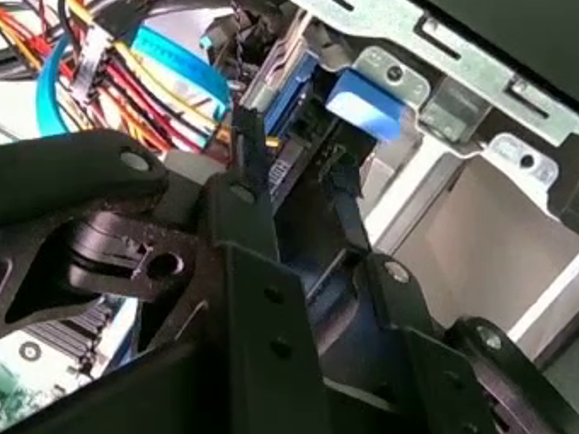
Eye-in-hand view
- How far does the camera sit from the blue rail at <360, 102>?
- 14.6 centimetres
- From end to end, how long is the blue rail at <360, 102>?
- 1.7 centimetres
